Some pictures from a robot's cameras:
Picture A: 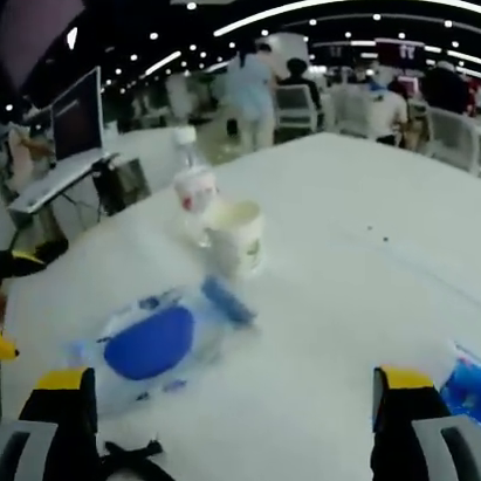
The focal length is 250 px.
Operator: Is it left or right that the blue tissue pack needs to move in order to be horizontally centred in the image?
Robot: right
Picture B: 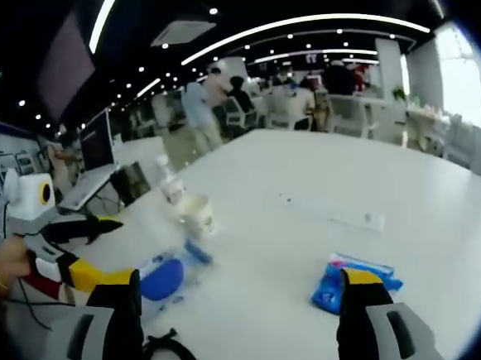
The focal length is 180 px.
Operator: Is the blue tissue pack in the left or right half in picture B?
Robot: right
